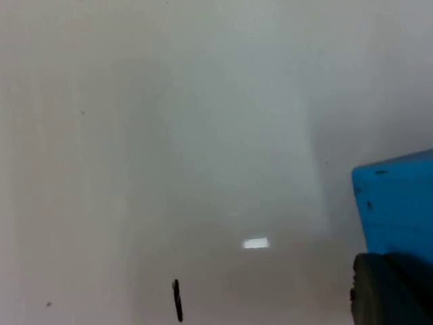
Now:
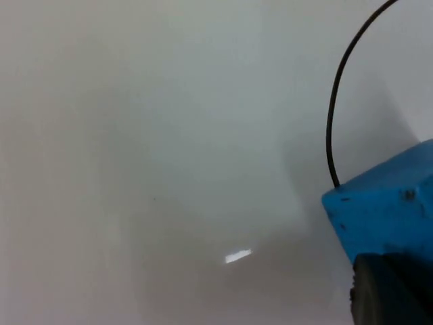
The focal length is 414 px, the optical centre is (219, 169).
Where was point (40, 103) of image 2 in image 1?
[217, 57]
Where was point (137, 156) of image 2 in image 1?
[303, 121]
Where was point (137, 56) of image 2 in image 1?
[309, 18]
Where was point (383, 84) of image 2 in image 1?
out of view
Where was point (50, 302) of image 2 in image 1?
[216, 255]
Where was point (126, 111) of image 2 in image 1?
[296, 73]
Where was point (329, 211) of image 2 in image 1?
moved
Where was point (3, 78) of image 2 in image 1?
[183, 27]
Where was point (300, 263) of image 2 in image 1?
out of view
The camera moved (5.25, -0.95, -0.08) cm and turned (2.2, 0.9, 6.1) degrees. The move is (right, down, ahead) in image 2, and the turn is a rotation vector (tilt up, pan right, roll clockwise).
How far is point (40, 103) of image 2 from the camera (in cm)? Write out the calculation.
In image 1: (217, 57)
Lens distortion: small
Without the rotation = (217, 57) rotated by (-2.2, -0.9, -6.1) degrees = (200, 75)
Disparity in x = 200 − 40 = 160 px
Pixels from centre = 200 − 219 = -19 px
Depth = (focal length × move right − pixels from centre × move ahead) ÷ disparity = (414 × 5.25 − (-19) × (-0.08)) ÷ 160 = (2173.5 − 1.52) ÷ 160 = 2171.98 ÷ 160 = 13.6 cm
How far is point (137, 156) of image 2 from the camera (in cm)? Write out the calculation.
In image 1: (303, 121)
Lens distortion: small
Without the rotation = (303, 121) rotated by (-2.2, -0.9, -6.1) degrees = (291, 129)
Disparity in x = 291 − 137 = 154 px
Pixels from centre = 291 − 219 = 72 px
Depth = (focal length × move right − pixels from centre × move ahead) ÷ disparity = (414 × 5.25 − 72 × (-0.08)) ÷ 154 = (2173.5 − (-5.76)) ÷ 154 = 2179.26 ÷ 154 = 14.2 cm
